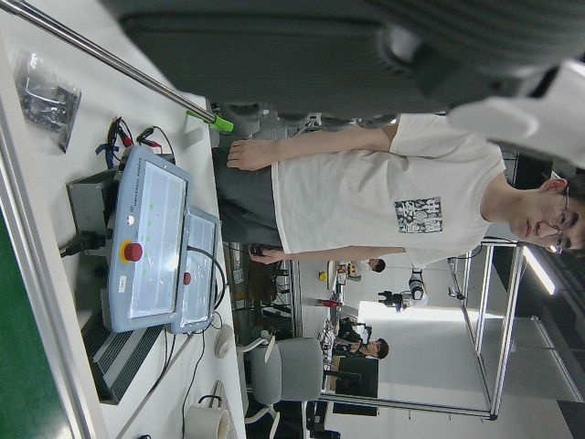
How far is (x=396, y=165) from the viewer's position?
106.3 centimetres

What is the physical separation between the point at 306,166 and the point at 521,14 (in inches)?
41.01

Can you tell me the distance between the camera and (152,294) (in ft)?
2.403

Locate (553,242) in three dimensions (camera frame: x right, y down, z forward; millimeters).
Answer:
(609, 59, 990)

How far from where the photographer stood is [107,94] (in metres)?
0.761

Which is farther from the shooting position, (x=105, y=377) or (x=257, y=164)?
(x=257, y=164)

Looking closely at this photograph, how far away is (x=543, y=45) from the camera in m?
0.070

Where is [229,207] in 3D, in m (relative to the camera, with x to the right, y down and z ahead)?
(-0.184, -0.030, 1.213)

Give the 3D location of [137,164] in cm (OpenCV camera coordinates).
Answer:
(-25.1, -8.6, 67.8)

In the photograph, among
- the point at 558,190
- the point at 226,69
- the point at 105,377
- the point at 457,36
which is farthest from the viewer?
the point at 558,190

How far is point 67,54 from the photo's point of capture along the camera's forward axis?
66.5cm

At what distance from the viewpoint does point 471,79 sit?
0.081 meters

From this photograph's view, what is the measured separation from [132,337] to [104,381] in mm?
107

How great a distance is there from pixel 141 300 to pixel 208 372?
1.761ft

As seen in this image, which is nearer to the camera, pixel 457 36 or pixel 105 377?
pixel 457 36

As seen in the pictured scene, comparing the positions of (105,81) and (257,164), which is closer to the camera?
(105,81)

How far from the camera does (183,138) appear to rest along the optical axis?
100.6 cm

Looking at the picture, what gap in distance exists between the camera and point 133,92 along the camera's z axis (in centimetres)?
83.8

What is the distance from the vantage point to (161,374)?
90.8cm

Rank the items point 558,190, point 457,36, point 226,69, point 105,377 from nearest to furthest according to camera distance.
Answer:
point 457,36 < point 226,69 < point 105,377 < point 558,190

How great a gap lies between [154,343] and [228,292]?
44.1 cm

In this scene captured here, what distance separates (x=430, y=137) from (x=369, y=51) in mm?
1015

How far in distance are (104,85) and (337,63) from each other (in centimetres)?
77.9
